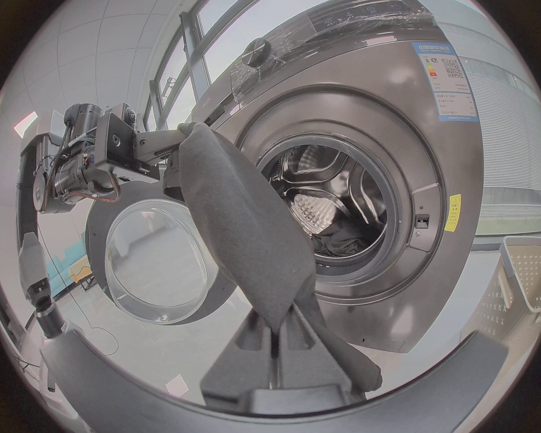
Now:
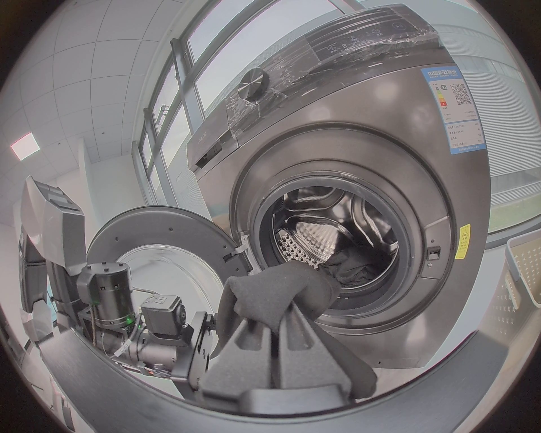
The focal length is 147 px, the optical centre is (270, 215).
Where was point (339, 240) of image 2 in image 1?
[336, 216]
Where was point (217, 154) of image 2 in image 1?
[219, 117]
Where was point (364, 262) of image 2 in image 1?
[355, 235]
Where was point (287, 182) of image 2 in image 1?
[282, 141]
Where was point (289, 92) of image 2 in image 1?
[288, 58]
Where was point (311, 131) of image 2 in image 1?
[307, 94]
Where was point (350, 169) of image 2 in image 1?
[342, 130]
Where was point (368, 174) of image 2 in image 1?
[359, 135]
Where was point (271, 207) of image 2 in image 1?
[267, 168]
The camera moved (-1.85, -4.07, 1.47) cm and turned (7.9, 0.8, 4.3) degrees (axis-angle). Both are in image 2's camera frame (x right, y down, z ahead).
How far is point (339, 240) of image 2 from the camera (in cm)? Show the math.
Match in image 1: (336, 216)
Lens distortion: small
Without the rotation = (336, 216) rotated by (-7.9, -0.8, -4.3) degrees = (335, 231)
Shift in y = 231 - 240 = -9 px, too small to triangulate
Depth by eye ~ 51.8 cm
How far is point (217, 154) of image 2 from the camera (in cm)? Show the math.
Match in image 1: (219, 117)
Lens distortion: too large to triangulate
Depth by eye ~ 30.4 cm
